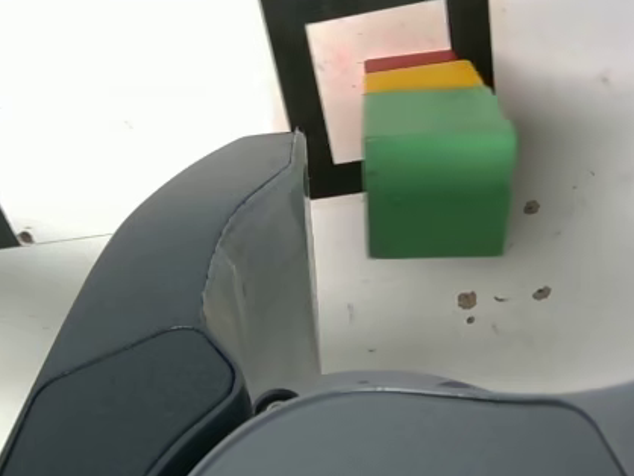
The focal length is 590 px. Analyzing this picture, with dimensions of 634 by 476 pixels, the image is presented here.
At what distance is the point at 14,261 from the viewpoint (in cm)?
34.2

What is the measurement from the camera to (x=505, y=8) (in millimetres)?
249

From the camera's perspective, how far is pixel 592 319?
1.106 ft

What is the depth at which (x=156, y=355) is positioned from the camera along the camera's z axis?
0.243 feet

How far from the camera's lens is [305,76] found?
0.889 feet

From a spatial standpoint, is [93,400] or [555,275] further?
[555,275]

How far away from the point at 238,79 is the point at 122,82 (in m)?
0.057

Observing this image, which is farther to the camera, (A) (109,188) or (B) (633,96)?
(A) (109,188)

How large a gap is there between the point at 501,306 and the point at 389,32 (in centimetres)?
16.7

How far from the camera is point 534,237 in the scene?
311mm

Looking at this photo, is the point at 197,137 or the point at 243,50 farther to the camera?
the point at 197,137

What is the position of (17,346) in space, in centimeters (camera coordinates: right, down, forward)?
(-19.3, 7.0, 38.0)

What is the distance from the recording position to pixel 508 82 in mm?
267

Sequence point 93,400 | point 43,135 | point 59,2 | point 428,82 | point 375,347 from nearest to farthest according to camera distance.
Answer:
1. point 93,400
2. point 428,82
3. point 59,2
4. point 43,135
5. point 375,347

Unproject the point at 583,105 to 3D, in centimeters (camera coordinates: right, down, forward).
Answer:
(12.2, -6.1, 27.1)

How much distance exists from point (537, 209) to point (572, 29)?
91mm

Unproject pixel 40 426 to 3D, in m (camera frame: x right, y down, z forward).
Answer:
(-0.032, 0.021, 0.068)

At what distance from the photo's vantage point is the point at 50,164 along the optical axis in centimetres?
30.5

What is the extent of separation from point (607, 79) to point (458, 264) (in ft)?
0.384

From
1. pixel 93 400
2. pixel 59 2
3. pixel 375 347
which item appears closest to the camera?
pixel 93 400

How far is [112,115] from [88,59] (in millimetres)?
29

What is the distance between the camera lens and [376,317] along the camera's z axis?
34.7 centimetres
